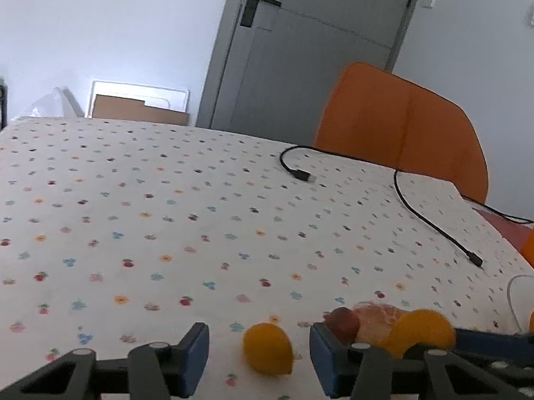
### If the image's left-right axis were kept as is, which side of the small fruit at x=268, y=352 would the orange at x=428, y=327 be on: left or right?
right

### Suppose the orange at x=428, y=327 stays put and the small fruit at x=268, y=352 gets nudged toward it. Seen from the camera, does the small fruit at x=268, y=352 slide left or right?
right

